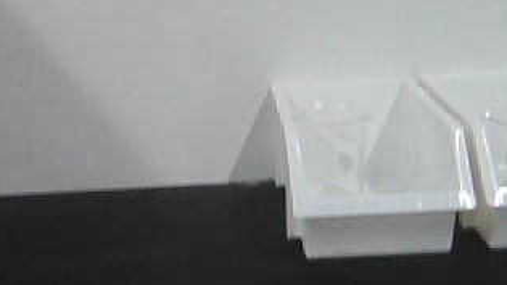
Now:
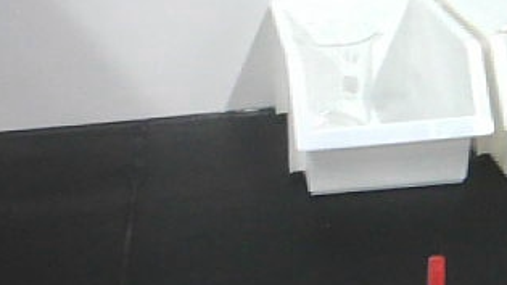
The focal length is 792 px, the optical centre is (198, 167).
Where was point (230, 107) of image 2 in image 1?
[233, 179]
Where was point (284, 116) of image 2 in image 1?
[283, 188]
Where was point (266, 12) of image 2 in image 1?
[267, 93]
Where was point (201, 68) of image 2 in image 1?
[207, 142]
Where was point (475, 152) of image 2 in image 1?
[461, 225]
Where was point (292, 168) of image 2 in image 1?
[289, 234]
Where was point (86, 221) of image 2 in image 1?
[94, 277]
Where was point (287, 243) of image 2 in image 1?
out of view
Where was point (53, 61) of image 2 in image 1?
[69, 131]
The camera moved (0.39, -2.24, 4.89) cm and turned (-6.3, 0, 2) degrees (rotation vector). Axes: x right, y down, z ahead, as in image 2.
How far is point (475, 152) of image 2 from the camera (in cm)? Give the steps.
Same point in image 1: (461, 225)
Lens distortion: small
Corrected for the turn = (461, 225) rotated by (6.3, 0, -2) degrees = (461, 129)
Disparity in y = 129 - 152 = -23 px
Pixels from centre = 129 - 167 = -38 px
Depth = (focal length × move down - pixels from centre × move ahead) / disparity = (792 × (-2.24) - (-38) × 4.89) / (-23) = (-1774.08 - (-185.82)) / (-23) = -1588.26 / (-23) = 69.1 cm
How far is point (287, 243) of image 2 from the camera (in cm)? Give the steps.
Same point in image 1: out of view, so can't triangulate
Depth by eye ≈ 60.0 cm
